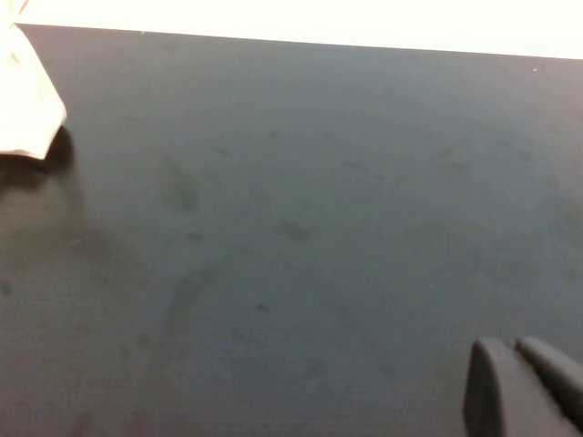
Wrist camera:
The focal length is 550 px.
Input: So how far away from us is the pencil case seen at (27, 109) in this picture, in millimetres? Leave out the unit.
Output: 392
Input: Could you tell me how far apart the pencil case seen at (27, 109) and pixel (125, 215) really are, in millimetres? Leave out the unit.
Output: 113
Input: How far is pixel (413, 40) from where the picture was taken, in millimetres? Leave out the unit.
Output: 614
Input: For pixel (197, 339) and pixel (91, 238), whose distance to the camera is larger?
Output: pixel (91, 238)
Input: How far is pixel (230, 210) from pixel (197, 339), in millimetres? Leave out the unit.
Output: 104
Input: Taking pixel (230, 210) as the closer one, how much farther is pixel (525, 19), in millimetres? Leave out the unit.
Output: 314
